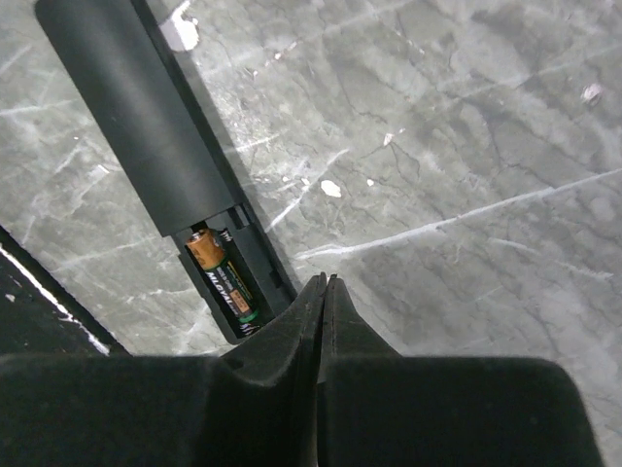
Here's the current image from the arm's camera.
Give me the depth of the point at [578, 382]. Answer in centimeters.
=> Its depth is about 16.5cm.
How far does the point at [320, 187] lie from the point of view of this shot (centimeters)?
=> The camera is 16.4cm from the point at [320, 187].
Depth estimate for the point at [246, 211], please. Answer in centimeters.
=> Estimated at 16.8cm.
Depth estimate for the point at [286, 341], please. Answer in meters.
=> Depth: 0.088m.
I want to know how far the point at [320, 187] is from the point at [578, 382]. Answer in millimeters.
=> The distance is about 133mm.
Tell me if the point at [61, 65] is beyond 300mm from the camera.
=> No.
